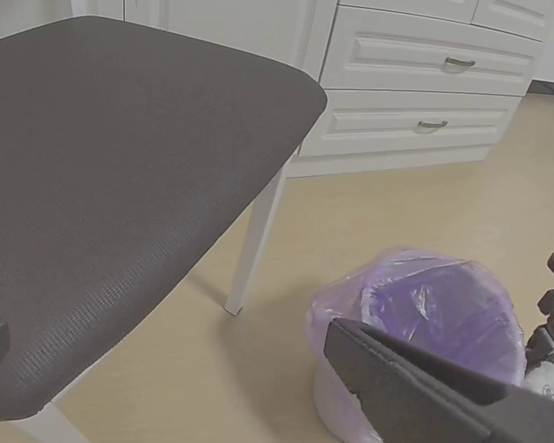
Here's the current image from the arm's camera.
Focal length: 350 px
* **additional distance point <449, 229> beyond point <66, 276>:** 796 mm
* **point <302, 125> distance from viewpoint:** 284 mm
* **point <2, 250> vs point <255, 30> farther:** point <255, 30>
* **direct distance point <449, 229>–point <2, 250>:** 989 mm
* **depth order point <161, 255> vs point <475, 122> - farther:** point <475, 122>
